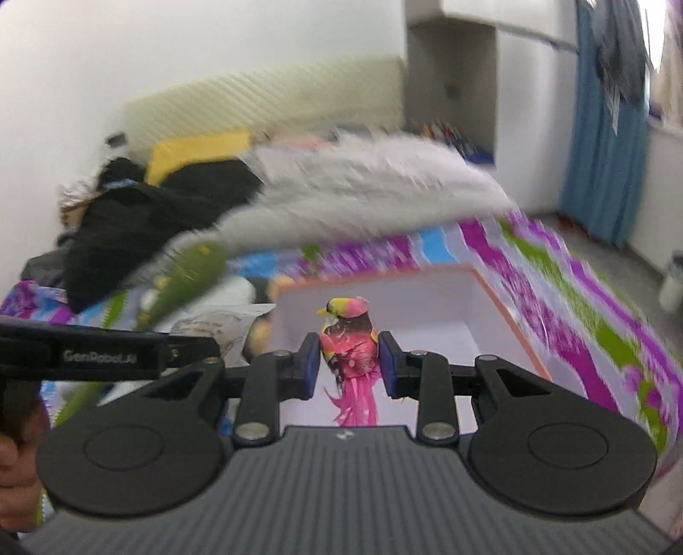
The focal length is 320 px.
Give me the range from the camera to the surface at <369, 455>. 50 mm.
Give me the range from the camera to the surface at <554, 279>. 581 mm.
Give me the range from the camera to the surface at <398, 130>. 1898 mm.
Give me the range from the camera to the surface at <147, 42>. 1347 mm.
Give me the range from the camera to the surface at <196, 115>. 1623 mm.
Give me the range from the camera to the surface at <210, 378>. 77 mm.
